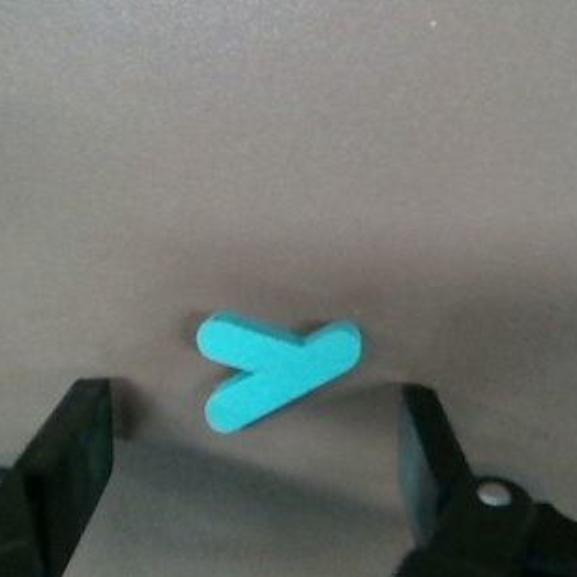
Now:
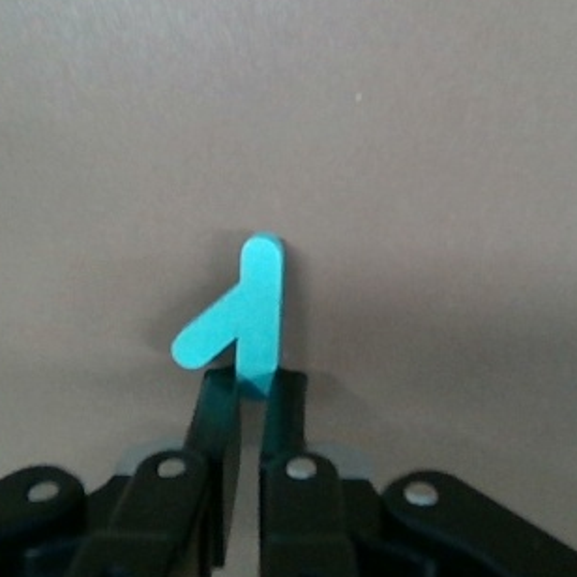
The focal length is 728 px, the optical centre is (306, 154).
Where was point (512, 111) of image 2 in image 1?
out of view
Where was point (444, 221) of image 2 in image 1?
[531, 160]
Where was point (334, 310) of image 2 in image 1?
[409, 261]
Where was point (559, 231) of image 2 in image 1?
out of view
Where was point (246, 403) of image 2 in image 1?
moved
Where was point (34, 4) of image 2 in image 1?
out of view
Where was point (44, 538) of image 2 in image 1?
on the gripper
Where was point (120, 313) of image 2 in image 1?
[173, 269]
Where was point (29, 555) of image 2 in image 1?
on the gripper
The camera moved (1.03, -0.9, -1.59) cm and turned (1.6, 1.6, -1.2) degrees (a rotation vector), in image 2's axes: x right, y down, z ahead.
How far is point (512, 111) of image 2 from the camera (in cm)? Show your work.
Same point in image 1: out of view, so can't triangulate
Depth ≈ 16.2 cm
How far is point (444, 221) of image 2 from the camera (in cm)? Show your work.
Same point in image 1: (531, 160)
Lens distortion: small
With the camera's turn undone = (531, 160) rotated by (-1.6, -1.6, 1.2) degrees = (509, 185)
Parallax in x = 509 − 444 = 65 px
Pixels from centre = 509 − 306 = 203 px
Depth = (focal length × move right − pixels from centre × move ahead) ÷ parallax = (728 × 1.03 − 203 × (-1.59)) ÷ 65 = (749.84 − (-322.77)) ÷ 65 = 1072.61 ÷ 65 = 16.5 cm
